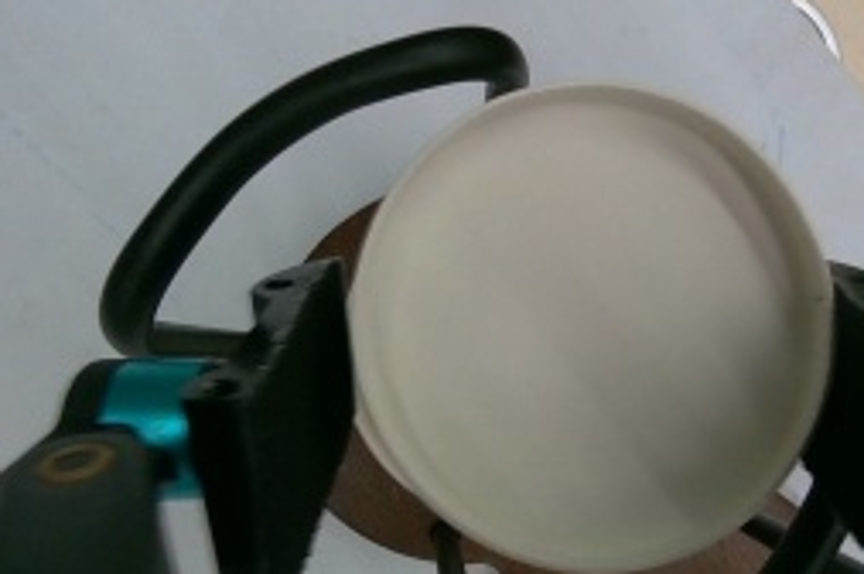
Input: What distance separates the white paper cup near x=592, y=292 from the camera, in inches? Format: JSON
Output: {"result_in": 3.7}
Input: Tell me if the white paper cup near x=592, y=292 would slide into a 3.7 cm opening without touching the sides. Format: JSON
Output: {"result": false}
